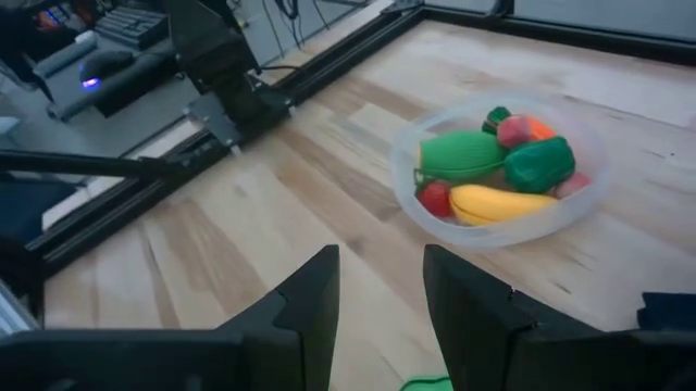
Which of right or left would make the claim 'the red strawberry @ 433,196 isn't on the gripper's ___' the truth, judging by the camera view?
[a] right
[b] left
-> [b] left
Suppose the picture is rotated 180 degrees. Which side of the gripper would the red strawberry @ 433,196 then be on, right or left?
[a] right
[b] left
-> [b] left
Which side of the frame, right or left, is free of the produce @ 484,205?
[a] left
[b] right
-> [a] left
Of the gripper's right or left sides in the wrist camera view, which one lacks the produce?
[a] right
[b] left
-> [b] left
